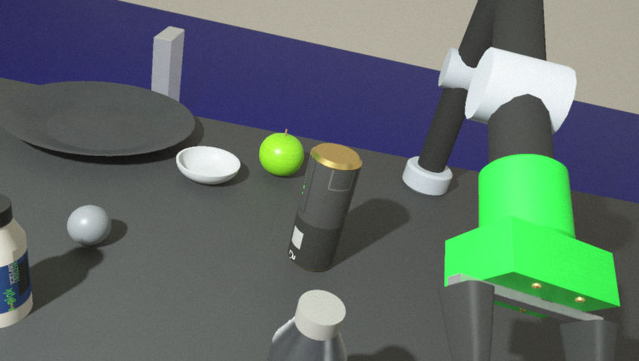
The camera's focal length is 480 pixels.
What's the z-distance of the ball at column 89, row 225 from the camera?
=> 45.6 cm
What's the z-distance of the can at column 323, row 205 from the camera?
=> 47.2 cm
What's the z-distance of pixel column 542, row 64 from the camera?
=> 34.3 cm
What's the z-distance of the plate at column 96, row 118 from the camera?
=> 70.9 cm
What's the z-distance of the bowl at column 207, row 165 from the camera?
=> 66.0 cm
What's the z-distance of pixel column 512, row 33 from the camera?
=> 38.7 cm
How far is pixel column 479, row 209 from me, looking through this camera?
=> 32.2 cm
